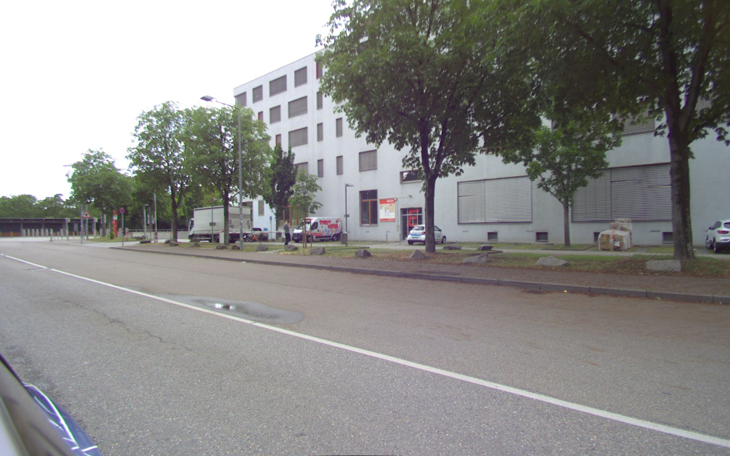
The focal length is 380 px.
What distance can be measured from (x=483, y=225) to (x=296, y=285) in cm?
2308

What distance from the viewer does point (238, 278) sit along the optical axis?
38.6 ft

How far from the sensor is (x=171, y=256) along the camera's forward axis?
21.7 m

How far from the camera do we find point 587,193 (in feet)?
83.6

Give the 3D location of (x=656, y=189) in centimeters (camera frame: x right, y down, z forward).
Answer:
(1813, -218, 2316)

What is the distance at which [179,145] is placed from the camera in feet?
101

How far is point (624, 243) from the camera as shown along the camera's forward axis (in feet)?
65.6

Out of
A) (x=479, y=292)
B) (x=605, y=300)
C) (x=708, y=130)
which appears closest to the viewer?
(x=605, y=300)

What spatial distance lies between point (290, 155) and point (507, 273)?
33685 millimetres

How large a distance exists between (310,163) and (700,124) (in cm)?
3579

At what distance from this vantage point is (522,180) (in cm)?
2816

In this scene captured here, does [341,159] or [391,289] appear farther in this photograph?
[341,159]

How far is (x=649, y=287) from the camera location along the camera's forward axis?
7.85 m

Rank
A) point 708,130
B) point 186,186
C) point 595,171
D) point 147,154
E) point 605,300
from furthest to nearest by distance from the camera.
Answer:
point 186,186, point 147,154, point 595,171, point 708,130, point 605,300

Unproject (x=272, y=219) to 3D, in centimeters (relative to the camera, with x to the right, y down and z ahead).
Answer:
(-1000, -84, 4342)

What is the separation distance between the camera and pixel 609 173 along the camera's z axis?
24.7 metres

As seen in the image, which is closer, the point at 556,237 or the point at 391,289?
the point at 391,289

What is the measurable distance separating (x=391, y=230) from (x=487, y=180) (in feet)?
32.5

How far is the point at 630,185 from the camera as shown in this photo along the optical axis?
24.0 meters

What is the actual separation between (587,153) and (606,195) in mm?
5413

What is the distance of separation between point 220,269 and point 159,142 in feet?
62.1

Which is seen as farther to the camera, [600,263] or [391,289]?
[600,263]

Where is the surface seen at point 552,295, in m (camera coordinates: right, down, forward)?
(4.04, 1.41, 7.93)
